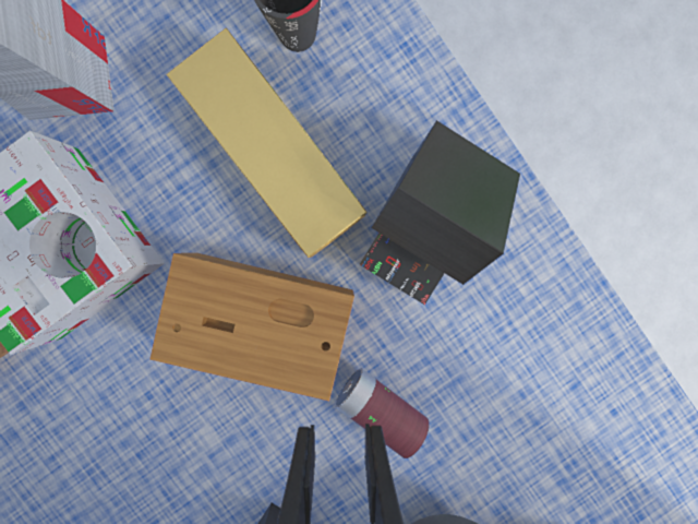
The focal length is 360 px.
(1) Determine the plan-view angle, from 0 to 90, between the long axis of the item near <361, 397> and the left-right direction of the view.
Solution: roughly 37 deg
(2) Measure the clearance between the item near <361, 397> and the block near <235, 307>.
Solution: roughly 0.9 cm
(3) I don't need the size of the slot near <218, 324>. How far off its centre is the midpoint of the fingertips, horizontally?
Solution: roughly 8.4 cm
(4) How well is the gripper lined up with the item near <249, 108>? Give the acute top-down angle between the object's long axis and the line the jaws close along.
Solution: roughly 53 deg
